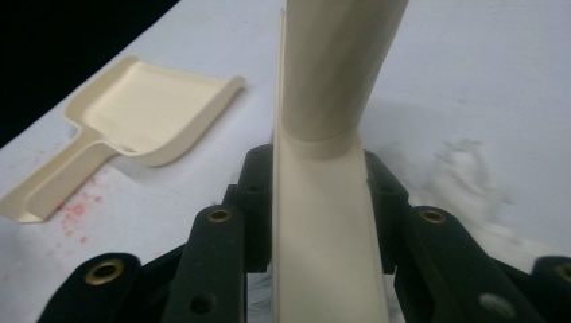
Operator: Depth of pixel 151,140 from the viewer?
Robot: 24.1 centimeters
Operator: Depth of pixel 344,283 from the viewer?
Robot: 6.7 centimeters
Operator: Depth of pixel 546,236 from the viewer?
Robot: 12.1 centimeters
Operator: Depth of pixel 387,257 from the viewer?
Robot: 7.8 centimeters
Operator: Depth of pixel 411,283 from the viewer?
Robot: 6.7 centimeters
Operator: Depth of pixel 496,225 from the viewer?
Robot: 12.9 centimeters
